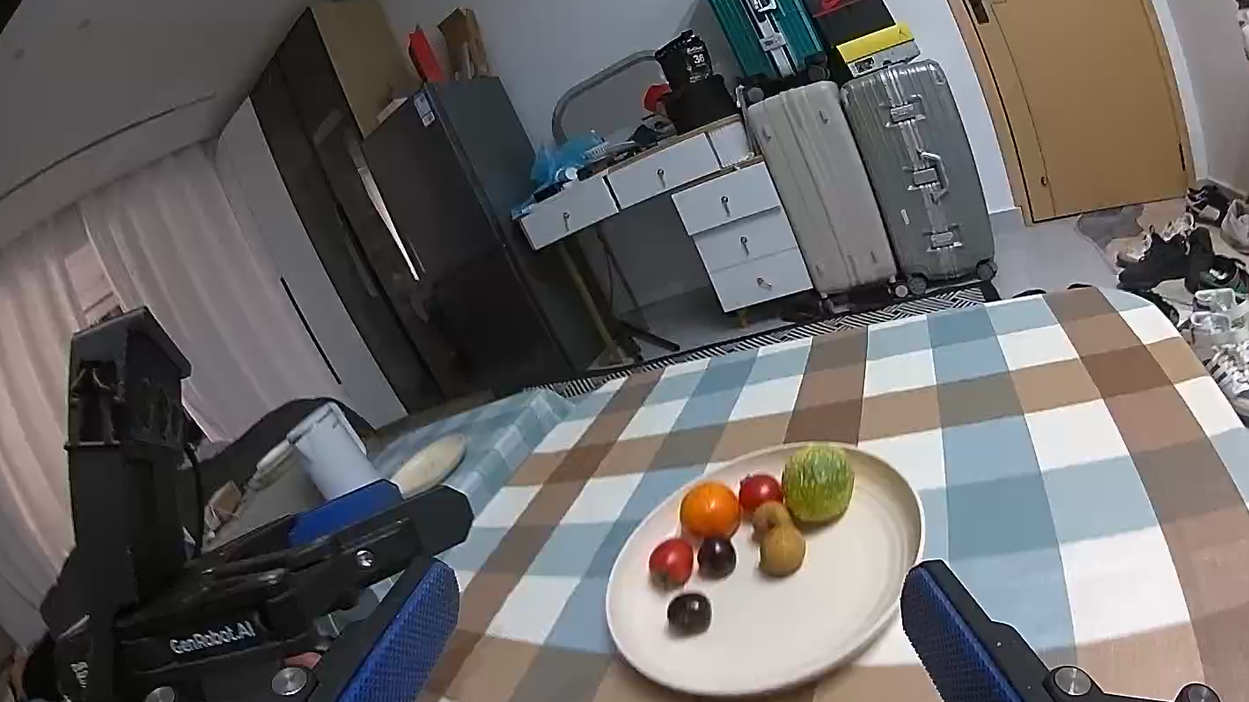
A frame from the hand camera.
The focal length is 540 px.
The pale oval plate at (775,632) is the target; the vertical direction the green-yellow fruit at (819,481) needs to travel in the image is down.
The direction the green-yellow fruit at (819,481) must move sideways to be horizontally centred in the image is left.
